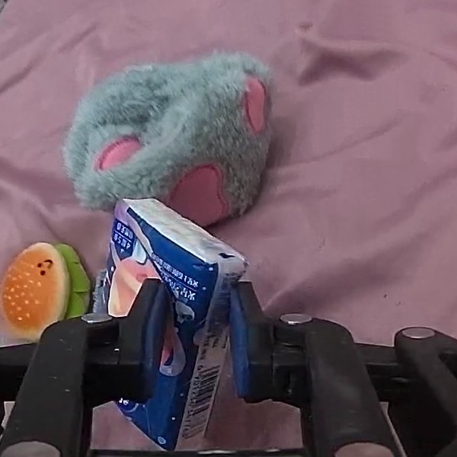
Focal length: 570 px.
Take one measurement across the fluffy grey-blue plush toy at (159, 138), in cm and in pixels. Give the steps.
Real size ≈ 9.2 cm
Opposite edges: (67, 137), (269, 140)
Size in pixels = sqrt((269 - 67)^2 + (140 - 137)^2) = 202 px
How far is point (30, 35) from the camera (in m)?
0.475
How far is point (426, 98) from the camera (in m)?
0.233
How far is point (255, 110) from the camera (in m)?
0.244
